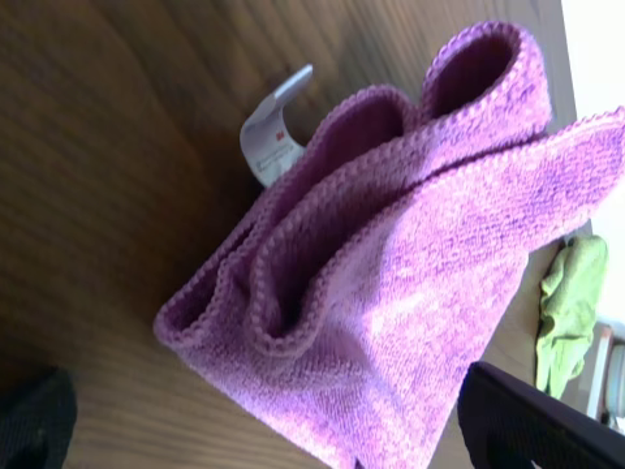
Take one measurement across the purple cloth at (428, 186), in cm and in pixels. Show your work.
Physical span ≈ 12.7 cm
Endpoints: (268, 425), (530, 36)
Span in the image = sqrt((530 - 268)^2 + (425 - 36)^2) = 469 px
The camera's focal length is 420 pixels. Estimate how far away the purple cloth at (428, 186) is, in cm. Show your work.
Distance from the camera = focal length * physical span / span in the image = 420 * 12.7 / 469 = 11.4 cm
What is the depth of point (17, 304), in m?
0.09
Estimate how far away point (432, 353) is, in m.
0.17
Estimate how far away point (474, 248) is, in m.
0.13
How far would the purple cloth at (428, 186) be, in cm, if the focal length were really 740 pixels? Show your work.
Distance from the camera = focal length * physical span / span in the image = 740 * 12.7 / 469 = 20.0 cm
